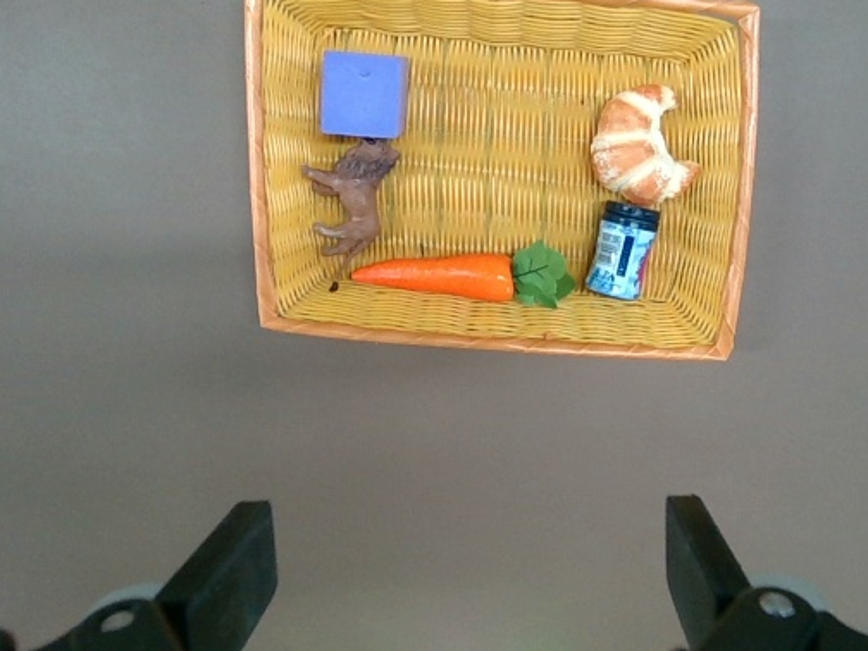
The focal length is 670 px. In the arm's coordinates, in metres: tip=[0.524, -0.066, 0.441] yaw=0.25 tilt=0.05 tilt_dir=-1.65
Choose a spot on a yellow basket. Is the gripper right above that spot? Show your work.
Yellow basket: pixel (737, 174)
Going straight down, the gripper lands at: (508, 252)
Gap right in the image ≈ 0.184 m
Gap up in the image ≈ 0.067 m
Image right, in the arm's axes = (cos(yaw), sin(yaw)) = (cos(0.25), sin(0.25)) = (0.969, 0.247)
Image up, in the arm's axes = (-sin(yaw), cos(yaw)) = (-0.247, 0.969)
Move = gap right × image right + gap up × image up = 0.184 × (0.969, 0.247) + 0.067 × (-0.247, 0.969) = (0.162, 0.110) m
Target = tip + move = (0.524, -0.066) + (0.162, 0.110) = (0.686, 0.044) m
Length of the move = √(0.162² + 0.110²) = 0.196 m
Lined up (within 0.02 m)? 0.196 ≥ 0.02, so no
